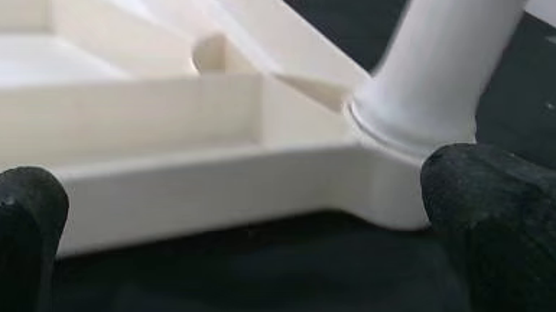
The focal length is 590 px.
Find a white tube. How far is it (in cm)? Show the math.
Pixel: (419, 104)
Edge pixels: (410, 3), (501, 50)
Size in the image = √((501 - 410)² + (50 - 3)²) = 102 px
Physical size ≈ 4.1 cm
Depth = focal length × physical size / size in the image = 590 × 4.1 / 102 = 23.7 cm
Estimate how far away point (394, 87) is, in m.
0.249
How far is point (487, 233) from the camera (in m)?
0.079
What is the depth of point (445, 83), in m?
0.244
